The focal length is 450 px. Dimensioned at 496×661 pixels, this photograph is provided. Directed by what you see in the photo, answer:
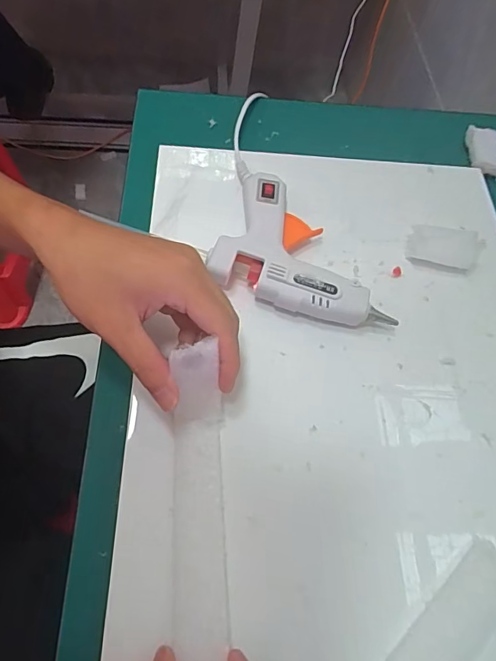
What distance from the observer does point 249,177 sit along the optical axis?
36.4 cm

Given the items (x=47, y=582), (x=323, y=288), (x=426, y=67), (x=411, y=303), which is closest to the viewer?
(x=323, y=288)

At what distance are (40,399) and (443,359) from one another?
34.6 centimetres

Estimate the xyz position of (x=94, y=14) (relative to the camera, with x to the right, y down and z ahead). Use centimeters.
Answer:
(-54.4, -112.1, 146.4)

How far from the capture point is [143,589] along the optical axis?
25.2 centimetres

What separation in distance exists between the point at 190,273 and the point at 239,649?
194 mm

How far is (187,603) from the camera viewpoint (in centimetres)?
24.8

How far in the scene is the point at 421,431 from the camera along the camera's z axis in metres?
0.31

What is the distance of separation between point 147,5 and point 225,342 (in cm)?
163.8

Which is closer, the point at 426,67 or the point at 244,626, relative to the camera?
the point at 244,626

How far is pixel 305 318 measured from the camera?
0.34 meters

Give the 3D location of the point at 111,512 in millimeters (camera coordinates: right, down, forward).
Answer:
(-84, 110, 273)

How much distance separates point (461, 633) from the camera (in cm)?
26.6

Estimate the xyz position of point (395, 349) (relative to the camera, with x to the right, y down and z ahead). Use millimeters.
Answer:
(105, 13, 336)

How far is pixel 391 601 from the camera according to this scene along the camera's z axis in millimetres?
267

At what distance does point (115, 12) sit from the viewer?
1.46 meters

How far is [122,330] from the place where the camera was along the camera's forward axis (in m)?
0.24

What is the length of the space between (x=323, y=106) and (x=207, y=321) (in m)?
0.32

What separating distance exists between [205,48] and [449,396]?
1.60 metres

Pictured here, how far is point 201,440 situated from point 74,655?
0.421 ft

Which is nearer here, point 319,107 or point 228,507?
point 228,507

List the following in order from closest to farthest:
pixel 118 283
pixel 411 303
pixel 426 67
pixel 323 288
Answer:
pixel 118 283 < pixel 323 288 < pixel 411 303 < pixel 426 67

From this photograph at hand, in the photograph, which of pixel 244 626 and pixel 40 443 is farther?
pixel 40 443
